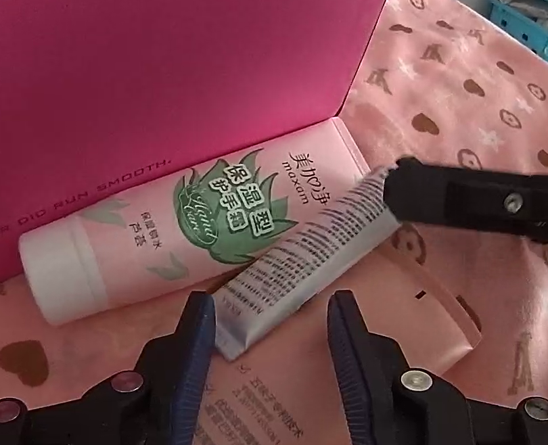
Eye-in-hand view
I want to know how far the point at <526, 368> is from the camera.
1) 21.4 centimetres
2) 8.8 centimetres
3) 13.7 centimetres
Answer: 3) 13.7 centimetres
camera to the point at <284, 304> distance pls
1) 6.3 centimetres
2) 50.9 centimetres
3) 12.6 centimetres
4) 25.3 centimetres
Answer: 3) 12.6 centimetres
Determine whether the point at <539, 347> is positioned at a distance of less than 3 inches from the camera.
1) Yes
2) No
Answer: 2) No
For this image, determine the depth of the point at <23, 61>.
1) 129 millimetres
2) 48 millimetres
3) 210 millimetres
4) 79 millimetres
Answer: 4) 79 millimetres
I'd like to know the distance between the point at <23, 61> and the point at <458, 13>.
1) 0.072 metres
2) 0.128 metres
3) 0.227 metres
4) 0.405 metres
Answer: 4) 0.405 metres
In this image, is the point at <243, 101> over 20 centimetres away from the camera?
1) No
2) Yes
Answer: 1) No
